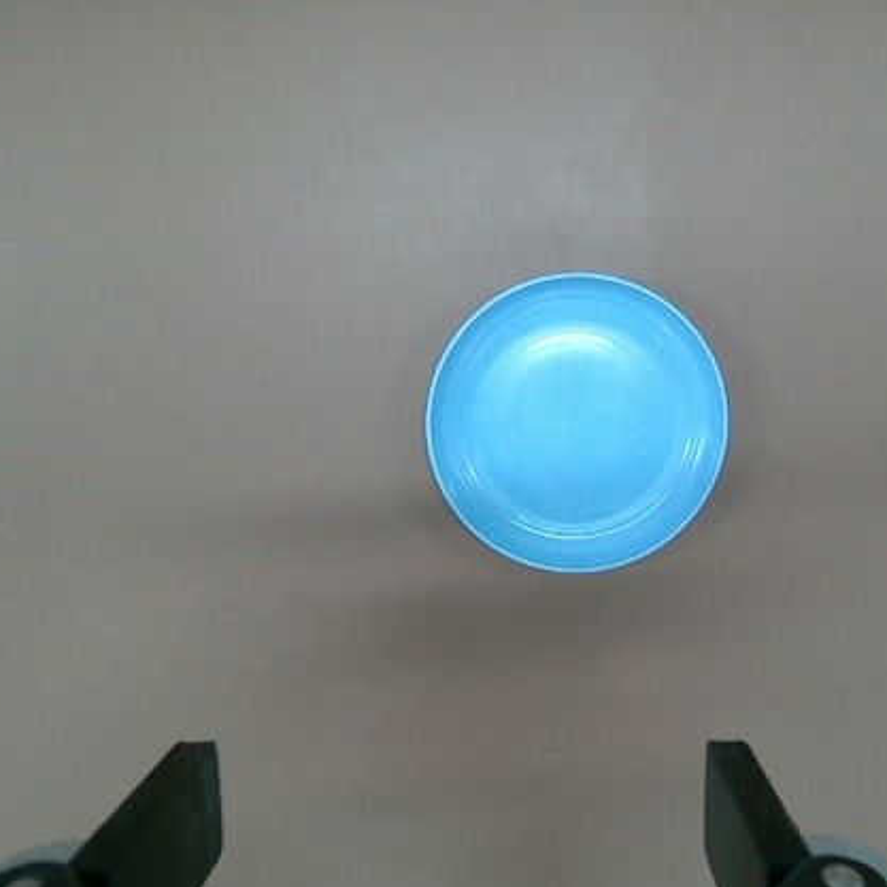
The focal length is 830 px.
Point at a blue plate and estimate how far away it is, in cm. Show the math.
Location: (579, 405)
Edges: (426, 423), (726, 423)
Size in the image = 726 - 426 = 300 px
Physical size: about 19.6 cm
Distance = focal length * physical size / size in the image = 830 * 19.6 / 300 = 54.2 cm
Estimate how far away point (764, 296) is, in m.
0.55
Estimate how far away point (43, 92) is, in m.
0.53
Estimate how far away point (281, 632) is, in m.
0.58
